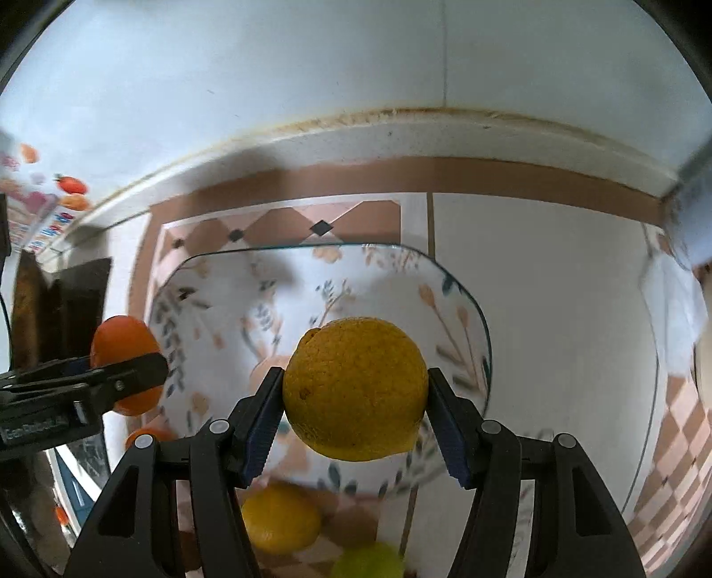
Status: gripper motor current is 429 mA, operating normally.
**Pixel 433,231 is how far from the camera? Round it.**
approx. 19 centimetres

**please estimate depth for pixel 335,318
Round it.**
approx. 19 centimetres

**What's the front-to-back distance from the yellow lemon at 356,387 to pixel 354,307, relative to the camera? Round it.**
approx. 10 centimetres

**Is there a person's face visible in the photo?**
No, no person's face is visible in the photo.

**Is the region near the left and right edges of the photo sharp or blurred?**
Somewhat blurred

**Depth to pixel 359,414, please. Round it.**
approx. 8 centimetres

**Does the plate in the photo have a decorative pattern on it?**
Yes, the plate is decorated with a plant-like pattern.

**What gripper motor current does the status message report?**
429 mA

